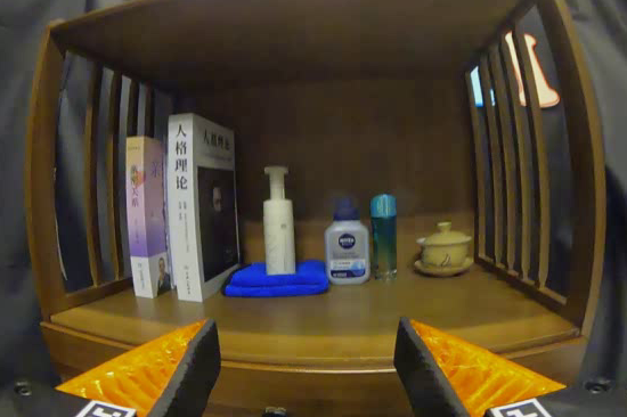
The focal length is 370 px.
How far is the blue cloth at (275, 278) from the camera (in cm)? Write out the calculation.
True span ~ 12.7 cm
Edges: (230, 281), (327, 276)
Apparent span = sqrt((327 - 230)**2 + (281 - 276)**2) = 97 px
Distance from the camera = focal length * true span / apparent span = 370 * 12.7 / 97 = 48.4 cm
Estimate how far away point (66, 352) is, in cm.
28.9
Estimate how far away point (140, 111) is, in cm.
56.4
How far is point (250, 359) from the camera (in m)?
0.280
